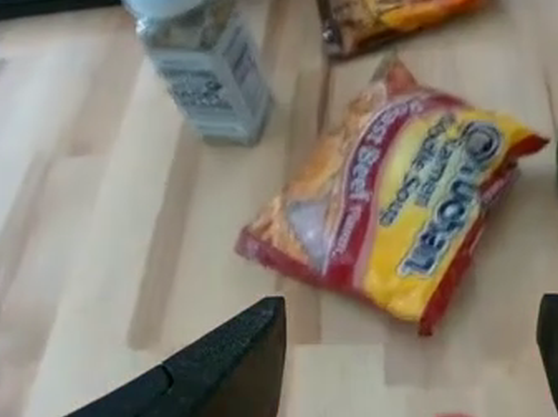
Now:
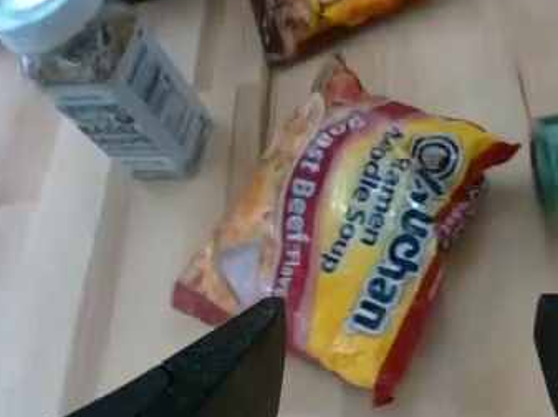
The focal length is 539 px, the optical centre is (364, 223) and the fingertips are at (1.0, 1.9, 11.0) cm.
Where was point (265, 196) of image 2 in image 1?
[333, 161]
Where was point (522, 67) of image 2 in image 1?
[550, 76]
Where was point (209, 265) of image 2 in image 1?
[278, 215]
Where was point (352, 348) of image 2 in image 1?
[404, 286]
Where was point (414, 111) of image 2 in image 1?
[463, 103]
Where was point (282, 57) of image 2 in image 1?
[341, 51]
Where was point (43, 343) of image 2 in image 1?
[115, 276]
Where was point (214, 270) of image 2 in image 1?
[282, 219]
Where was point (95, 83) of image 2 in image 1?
[198, 51]
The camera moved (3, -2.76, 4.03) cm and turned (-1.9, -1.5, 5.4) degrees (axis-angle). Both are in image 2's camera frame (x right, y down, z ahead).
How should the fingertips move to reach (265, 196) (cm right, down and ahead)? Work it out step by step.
In image 1: (333, 161)
Lens distortion: small
With the camera's turn undone = (333, 161) rotated by (1.9, 1.5, -5.4) degrees = (340, 145)
Disparity in x = 340 − 265 = 75 px
Pixels from centre = 340 − 364 = -24 px
Depth = (focal length × move right − pixels from centre × move ahead) ÷ disparity = (539 × 3 − (-24) × 4.03) ÷ 75 = (1617 − (-96.72)) ÷ 75 = 1713.72 ÷ 75 = 22.8 cm
Right of the camera = (x − centre x) × depth ÷ focal length = (265 − 364) × 22.8 ÷ 539 = -4.2 cm
Down from the camera = (y − centre y) × depth ÷ focal length = (196 − 223) × 22.8 ÷ 539 = -1.1 cm
From the fingertips = (right, down, depth) − fingertips = (-4.2, -1.1, 22.8) − (1.0, 1.9, 11.0) = (-5.2, -3.0, 11.8) cm
Between the fingers? no
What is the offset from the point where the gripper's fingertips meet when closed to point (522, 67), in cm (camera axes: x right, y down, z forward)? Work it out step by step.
In image 1: (550, 76)
Lens distortion: small
With the camera's turn undone = (550, 76) rotated by (1.9, 1.5, -5.4) degrees = (552, 37)
Disparity in x = 552 − 522 = 30 px
Pixels from centre = 552 − 364 = 188 px
Depth = (focal length × move right − pixels from centre × move ahead) ÷ disparity = (539 × 3 − 188 × 4.03) ÷ 30 = (1617 − 757.64) ÷ 30 = 859.36 ÷ 30 = 28.6 cm
Right of the camera = (x − centre x) × depth ÷ focal length = (522 − 364) × 28.6 ÷ 539 = 8.4 cm
Down from the camera = (y − centre y) × depth ÷ focal length = (67 − 223) × 28.6 ÷ 539 = -8.3 cm
From the fingertips = (right, down, depth) − fingertips = (8.4, -8.3, 28.6) − (1.0, 1.9, 11.0) = (7.4, -10.2, 17.6) cm
Between the fingers? no
